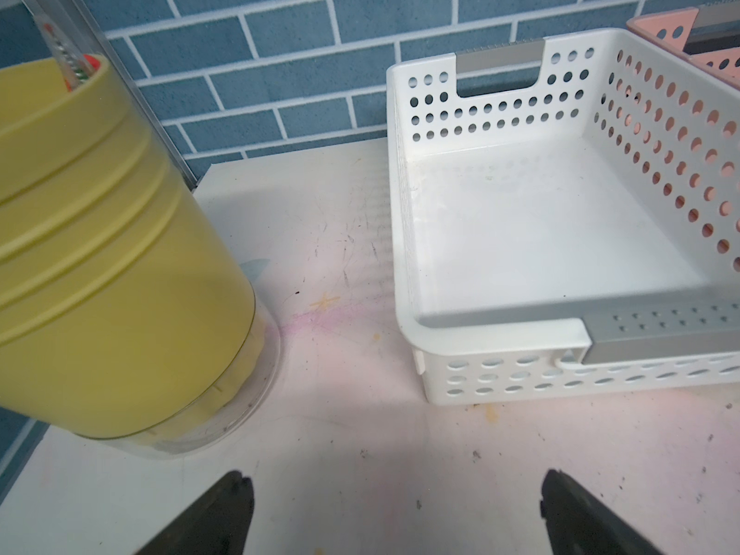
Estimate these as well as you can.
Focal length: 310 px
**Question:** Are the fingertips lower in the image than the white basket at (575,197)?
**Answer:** yes

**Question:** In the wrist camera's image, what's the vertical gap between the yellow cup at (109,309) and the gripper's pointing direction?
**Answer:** 0.035 meters up

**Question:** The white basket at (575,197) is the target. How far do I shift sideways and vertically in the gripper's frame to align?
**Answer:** 0.156 meters right, then 0.038 meters up

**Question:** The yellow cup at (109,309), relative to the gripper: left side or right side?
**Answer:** left

